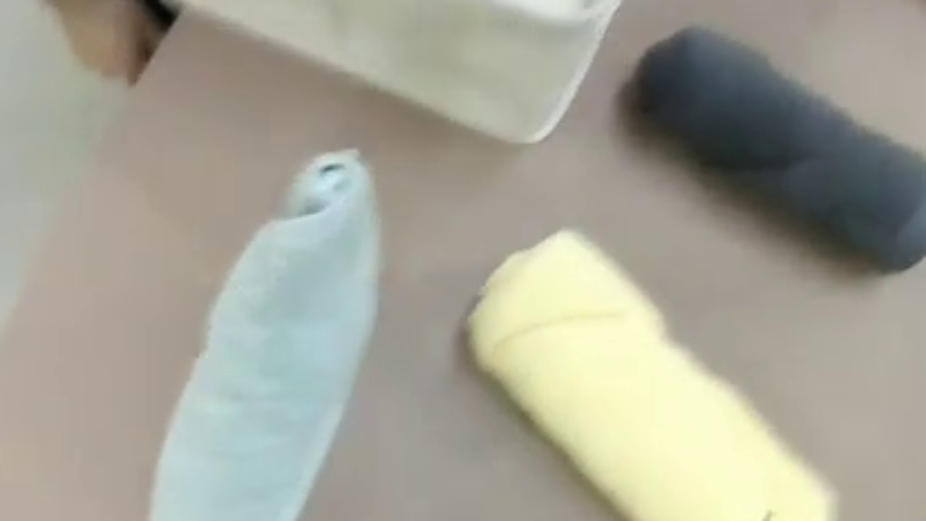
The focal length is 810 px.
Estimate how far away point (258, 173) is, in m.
0.465
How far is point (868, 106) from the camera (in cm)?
51.3
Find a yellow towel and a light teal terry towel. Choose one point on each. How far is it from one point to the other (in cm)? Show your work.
Yellow towel: at (567, 334), depth: about 39.7 cm
Light teal terry towel: at (294, 316), depth: about 28.8 cm
Gap across the image: about 11.5 cm
Depth gap = 39.7 - 28.8 = 10.9 cm
Distance = sqrt(gap across the image^2 + depth gap^2) = sqrt(11.5^2 + 10.9^2) = 15.8 cm
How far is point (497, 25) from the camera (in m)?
0.366
